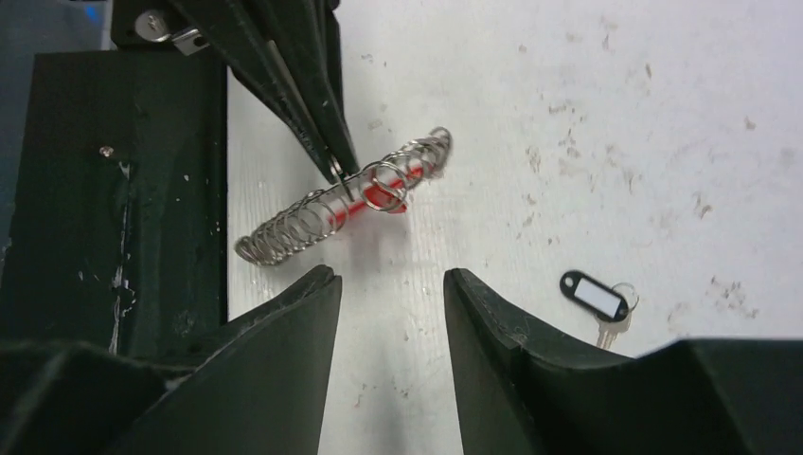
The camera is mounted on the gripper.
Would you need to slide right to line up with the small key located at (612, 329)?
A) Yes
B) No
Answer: A)
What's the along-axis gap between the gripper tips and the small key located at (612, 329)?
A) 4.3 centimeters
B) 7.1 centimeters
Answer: A)
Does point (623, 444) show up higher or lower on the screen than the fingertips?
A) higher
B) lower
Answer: B)
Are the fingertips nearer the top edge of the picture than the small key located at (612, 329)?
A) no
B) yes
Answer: B)
